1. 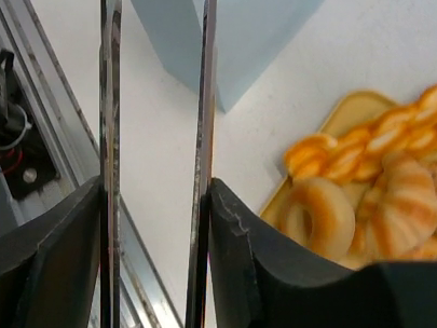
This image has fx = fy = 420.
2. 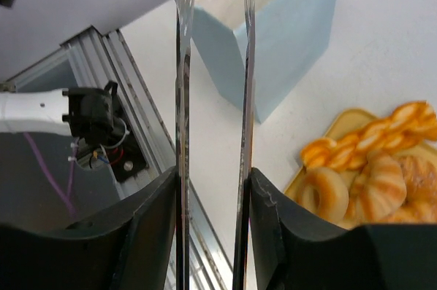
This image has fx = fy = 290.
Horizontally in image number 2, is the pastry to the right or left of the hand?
right
